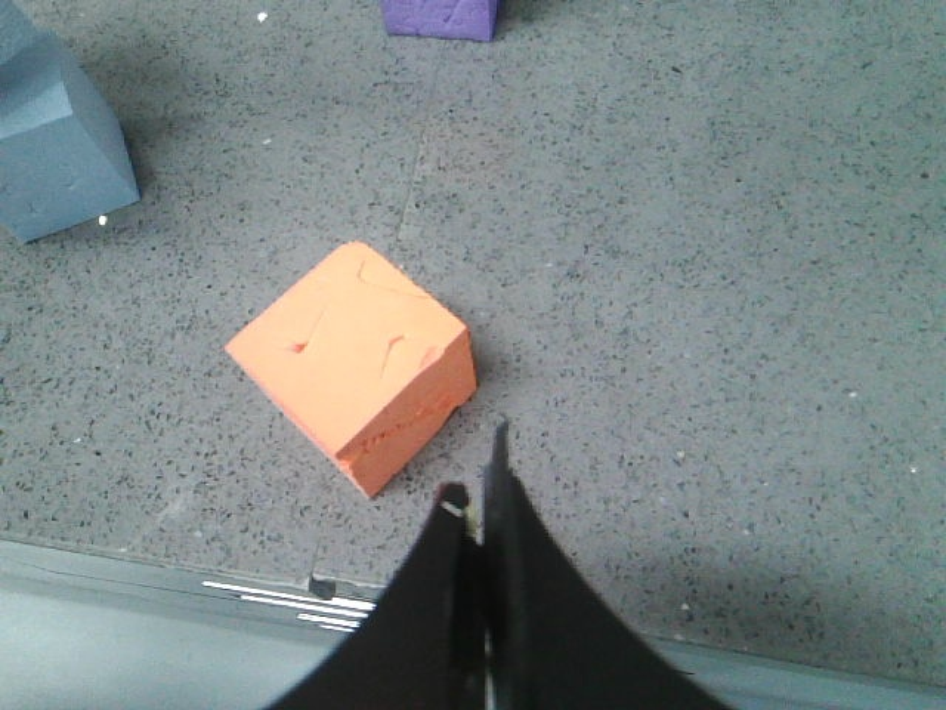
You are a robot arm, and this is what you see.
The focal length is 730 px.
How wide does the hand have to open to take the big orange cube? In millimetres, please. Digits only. 80
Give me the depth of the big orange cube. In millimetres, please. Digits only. 251
